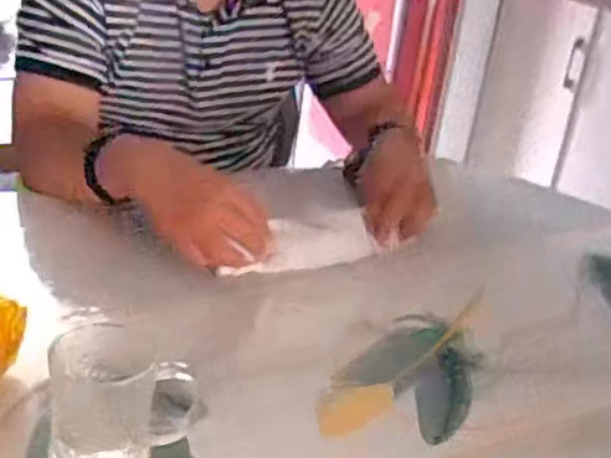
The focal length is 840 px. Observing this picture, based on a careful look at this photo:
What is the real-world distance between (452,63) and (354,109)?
4.694 feet

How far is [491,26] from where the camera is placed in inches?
103.37

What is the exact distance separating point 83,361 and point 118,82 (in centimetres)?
61.2

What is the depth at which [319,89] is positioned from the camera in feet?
4.227

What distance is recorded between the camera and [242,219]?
34.23 inches

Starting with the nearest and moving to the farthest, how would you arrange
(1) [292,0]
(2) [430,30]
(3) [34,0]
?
(3) [34,0], (1) [292,0], (2) [430,30]

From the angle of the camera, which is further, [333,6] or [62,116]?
[333,6]

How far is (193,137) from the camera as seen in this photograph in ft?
3.984

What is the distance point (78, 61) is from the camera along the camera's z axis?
3.566 feet

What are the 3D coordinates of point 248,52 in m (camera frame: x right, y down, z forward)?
(-0.082, -0.257, 1.218)

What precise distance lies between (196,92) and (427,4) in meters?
1.562

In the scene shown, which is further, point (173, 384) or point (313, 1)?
point (313, 1)

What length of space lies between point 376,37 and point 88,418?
248.3 cm

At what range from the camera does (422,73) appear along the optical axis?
266.3cm

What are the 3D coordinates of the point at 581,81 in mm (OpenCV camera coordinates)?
(795, -425, 2413)

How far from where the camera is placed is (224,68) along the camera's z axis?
1204 millimetres

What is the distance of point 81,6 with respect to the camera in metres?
1.066

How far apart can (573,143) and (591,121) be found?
0.089 meters

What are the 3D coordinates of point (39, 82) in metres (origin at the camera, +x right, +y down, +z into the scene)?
(-0.351, -0.193, 1.099)

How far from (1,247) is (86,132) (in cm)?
29.6

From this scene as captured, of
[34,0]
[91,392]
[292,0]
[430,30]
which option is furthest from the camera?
[430,30]

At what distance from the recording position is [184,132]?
1.205 meters

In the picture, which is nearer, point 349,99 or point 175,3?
point 175,3
